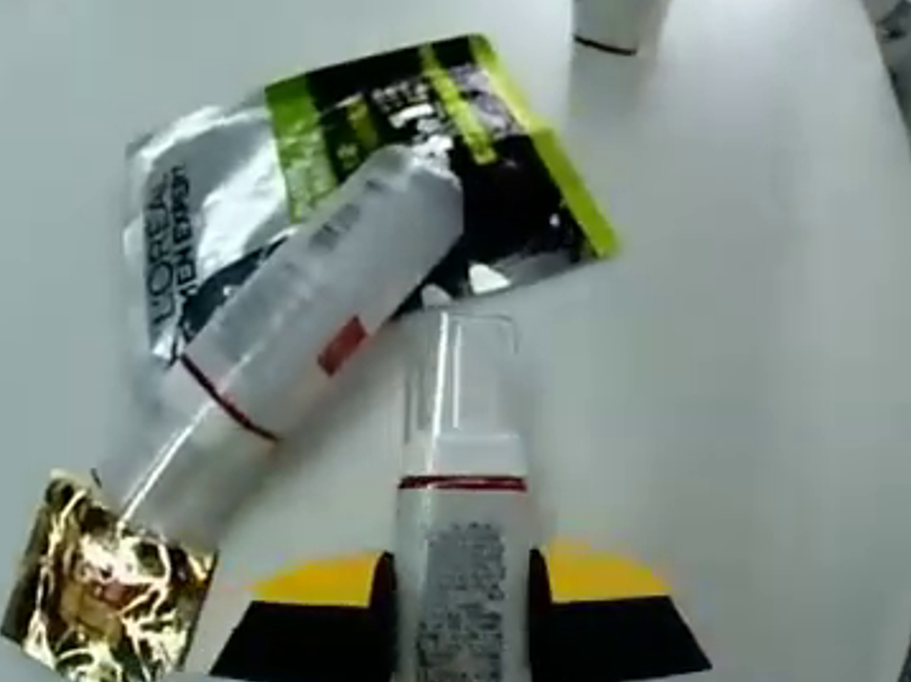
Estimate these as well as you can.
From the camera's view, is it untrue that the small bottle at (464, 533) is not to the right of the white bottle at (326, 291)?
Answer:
yes
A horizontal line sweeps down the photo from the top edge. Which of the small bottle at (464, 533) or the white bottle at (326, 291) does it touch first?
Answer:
the white bottle
